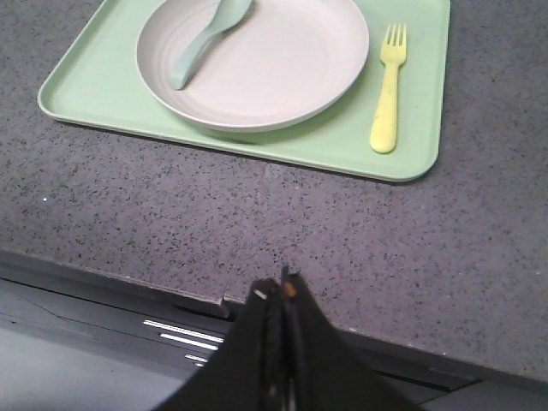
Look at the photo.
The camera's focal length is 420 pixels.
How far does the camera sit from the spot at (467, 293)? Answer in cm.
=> 30 cm
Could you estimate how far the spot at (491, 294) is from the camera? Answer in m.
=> 0.30 m
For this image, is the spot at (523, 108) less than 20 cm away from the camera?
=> Nope
